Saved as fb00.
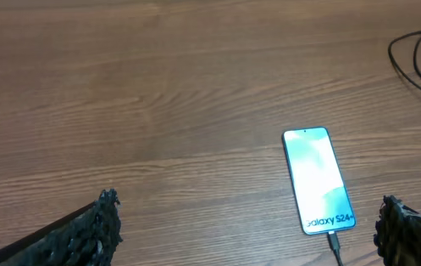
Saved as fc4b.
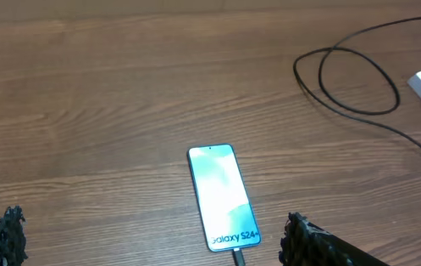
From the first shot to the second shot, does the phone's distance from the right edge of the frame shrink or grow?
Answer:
grow
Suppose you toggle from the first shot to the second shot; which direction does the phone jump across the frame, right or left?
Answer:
left
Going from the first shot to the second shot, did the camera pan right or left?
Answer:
right
